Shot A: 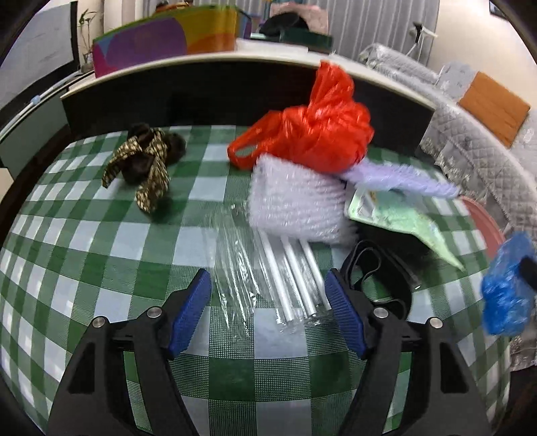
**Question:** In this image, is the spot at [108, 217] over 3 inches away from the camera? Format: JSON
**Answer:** {"estimate": true}

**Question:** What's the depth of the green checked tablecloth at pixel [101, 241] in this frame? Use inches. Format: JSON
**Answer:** {"estimate_in": 5.2}

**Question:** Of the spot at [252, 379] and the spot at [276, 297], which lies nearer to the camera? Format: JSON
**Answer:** {"estimate": "spot at [252, 379]"}

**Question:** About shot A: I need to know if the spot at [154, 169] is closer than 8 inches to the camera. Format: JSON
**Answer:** {"estimate": true}

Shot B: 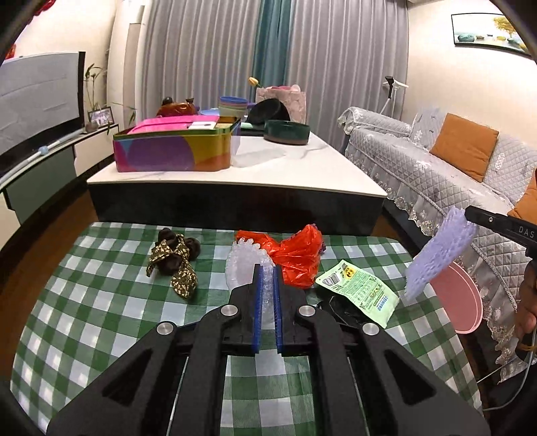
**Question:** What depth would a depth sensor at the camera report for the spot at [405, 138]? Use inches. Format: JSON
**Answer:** {"estimate_in": 58.8}

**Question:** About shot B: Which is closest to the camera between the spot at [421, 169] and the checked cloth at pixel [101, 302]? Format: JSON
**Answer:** {"estimate": "checked cloth at pixel [101, 302]"}

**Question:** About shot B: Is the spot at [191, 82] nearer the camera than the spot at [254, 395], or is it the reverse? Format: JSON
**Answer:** {"estimate": "spot at [254, 395]"}

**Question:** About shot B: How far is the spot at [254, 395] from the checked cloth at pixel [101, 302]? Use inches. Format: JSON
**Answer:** {"estimate_in": 9.3}

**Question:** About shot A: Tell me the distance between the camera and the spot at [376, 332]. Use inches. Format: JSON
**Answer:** {"estimate_in": 2.5}

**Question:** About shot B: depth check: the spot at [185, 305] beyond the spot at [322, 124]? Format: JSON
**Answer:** {"estimate": false}

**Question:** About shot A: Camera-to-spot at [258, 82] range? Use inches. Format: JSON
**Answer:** {"estimate_in": 7.8}

